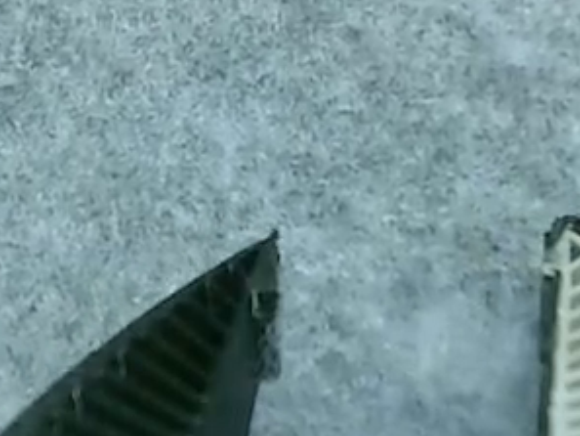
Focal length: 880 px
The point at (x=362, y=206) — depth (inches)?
5.6 inches.
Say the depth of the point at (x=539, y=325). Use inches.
5.1 inches.
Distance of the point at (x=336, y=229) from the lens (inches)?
5.6 inches.
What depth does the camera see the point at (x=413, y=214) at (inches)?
5.5 inches.
